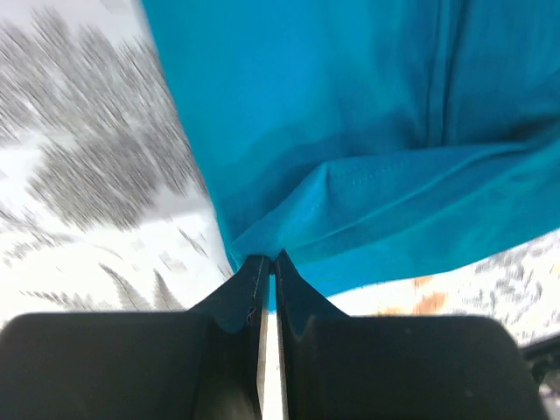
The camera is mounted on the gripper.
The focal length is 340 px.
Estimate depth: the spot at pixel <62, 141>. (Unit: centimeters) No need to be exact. About 14cm.
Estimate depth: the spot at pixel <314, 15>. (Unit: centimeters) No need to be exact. About 13cm.
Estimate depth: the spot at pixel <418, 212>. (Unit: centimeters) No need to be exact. About 19cm.
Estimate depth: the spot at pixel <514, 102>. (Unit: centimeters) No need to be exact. About 17cm.
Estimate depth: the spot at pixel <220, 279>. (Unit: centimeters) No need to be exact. About 20cm.
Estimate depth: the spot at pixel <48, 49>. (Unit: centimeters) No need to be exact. About 12cm.
